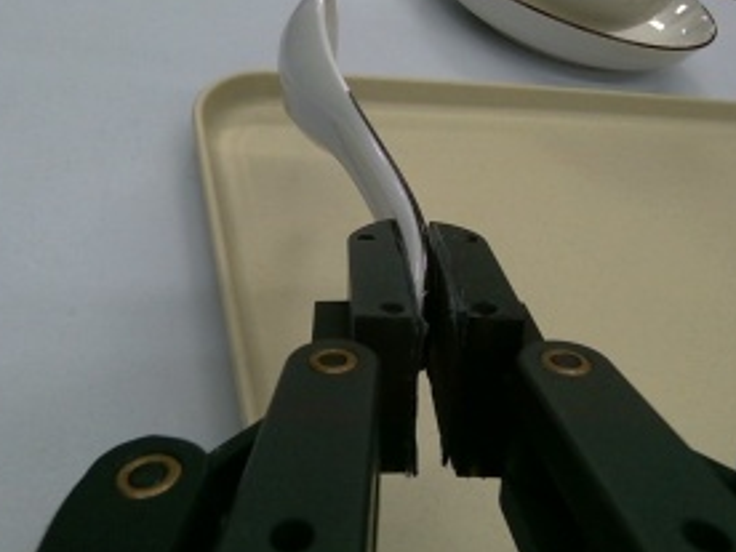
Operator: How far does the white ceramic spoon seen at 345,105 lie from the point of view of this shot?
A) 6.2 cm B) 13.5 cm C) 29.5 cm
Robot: B) 13.5 cm
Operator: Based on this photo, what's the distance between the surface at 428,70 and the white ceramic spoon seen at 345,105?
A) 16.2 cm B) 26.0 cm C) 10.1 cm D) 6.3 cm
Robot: A) 16.2 cm
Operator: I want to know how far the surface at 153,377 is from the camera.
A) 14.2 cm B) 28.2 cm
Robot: A) 14.2 cm
